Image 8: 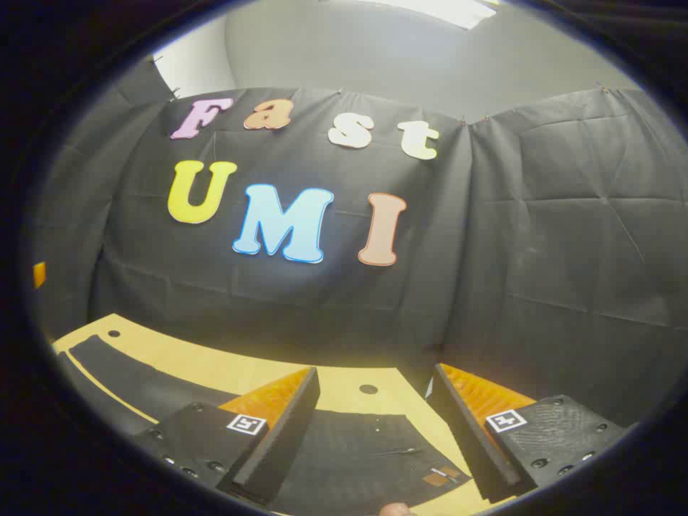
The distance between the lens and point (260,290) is 75.9 cm.
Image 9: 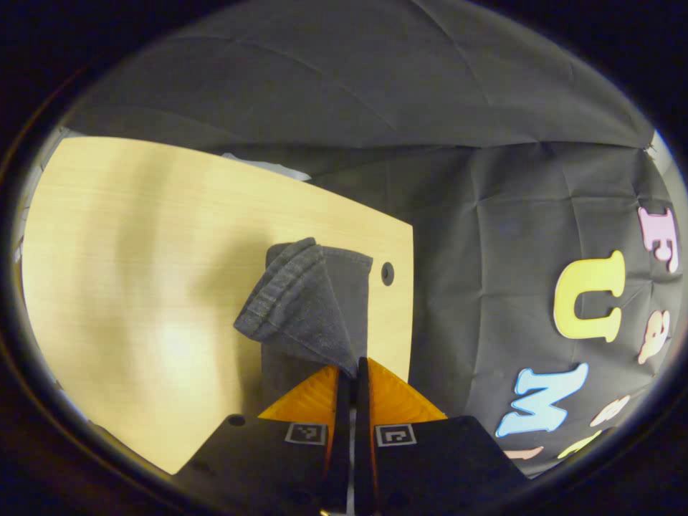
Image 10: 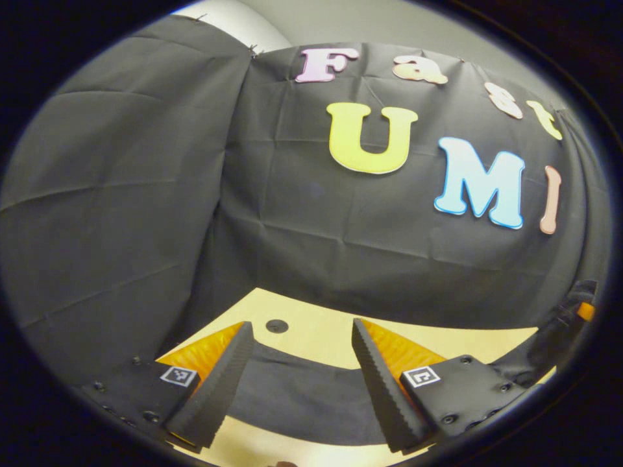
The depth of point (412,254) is 67.2 cm.
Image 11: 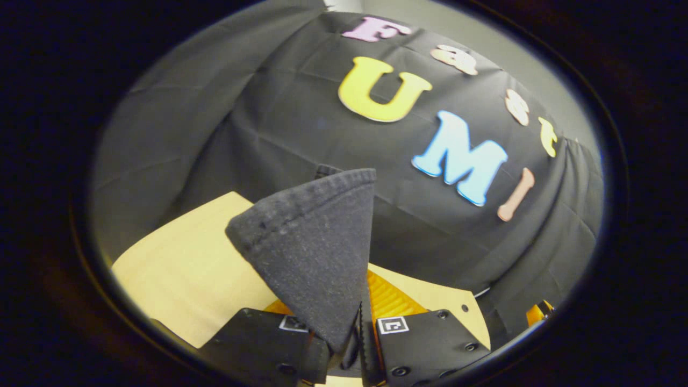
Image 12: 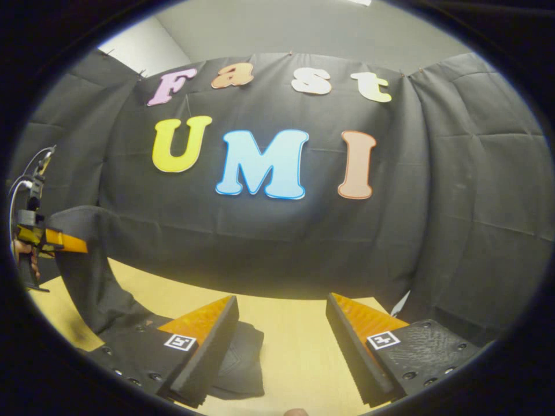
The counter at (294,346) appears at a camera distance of 32.1 cm.
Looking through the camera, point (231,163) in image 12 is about 65.9 cm away.
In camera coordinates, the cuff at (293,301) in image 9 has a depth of 14.4 cm.
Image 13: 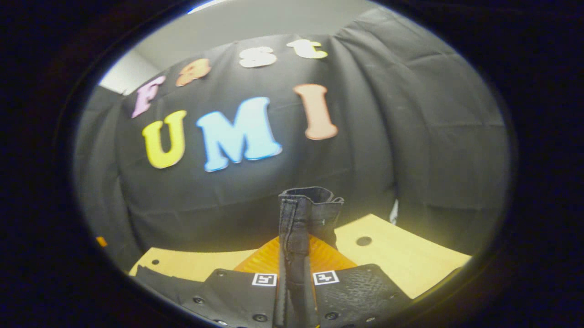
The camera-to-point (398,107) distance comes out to 40.0 cm.
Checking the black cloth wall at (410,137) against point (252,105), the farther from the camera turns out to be point (252,105).
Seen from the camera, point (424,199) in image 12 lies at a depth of 53.3 cm.
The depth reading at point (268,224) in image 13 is 68.9 cm.
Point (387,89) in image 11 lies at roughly 58.7 cm from the camera.
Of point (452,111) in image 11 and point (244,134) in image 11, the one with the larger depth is point (244,134) in image 11.
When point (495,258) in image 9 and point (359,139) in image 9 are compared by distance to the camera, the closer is point (495,258) in image 9.
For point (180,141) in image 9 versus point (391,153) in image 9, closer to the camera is point (180,141) in image 9.
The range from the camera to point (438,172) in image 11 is 59.5 cm.
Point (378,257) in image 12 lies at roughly 62.1 cm from the camera.
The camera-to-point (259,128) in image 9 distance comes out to 77.4 cm.
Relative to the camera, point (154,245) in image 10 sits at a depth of 74.2 cm.
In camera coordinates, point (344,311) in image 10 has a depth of 79.0 cm.
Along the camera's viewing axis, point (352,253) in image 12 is 64.2 cm out.
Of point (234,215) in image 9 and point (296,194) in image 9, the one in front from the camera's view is point (234,215) in image 9.
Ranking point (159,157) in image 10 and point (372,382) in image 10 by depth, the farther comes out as point (159,157) in image 10.
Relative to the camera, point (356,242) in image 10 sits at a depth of 75.4 cm.
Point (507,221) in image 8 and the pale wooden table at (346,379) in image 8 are 72.9 cm apart.
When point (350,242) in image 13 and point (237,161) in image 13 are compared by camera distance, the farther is point (237,161) in image 13.
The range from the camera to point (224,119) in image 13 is 55.6 cm.
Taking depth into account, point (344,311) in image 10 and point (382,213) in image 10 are 47.2 cm apart.
